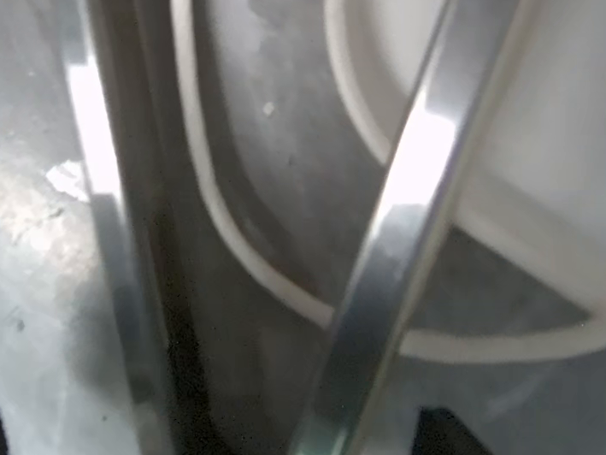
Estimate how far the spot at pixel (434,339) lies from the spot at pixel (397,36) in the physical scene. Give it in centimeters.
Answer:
Close to 5.3cm.
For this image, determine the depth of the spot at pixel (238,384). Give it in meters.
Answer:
It's roughly 0.119m from the lens.
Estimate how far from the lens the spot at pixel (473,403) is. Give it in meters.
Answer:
Close to 0.121m.
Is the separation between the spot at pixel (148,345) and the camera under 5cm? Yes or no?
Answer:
no
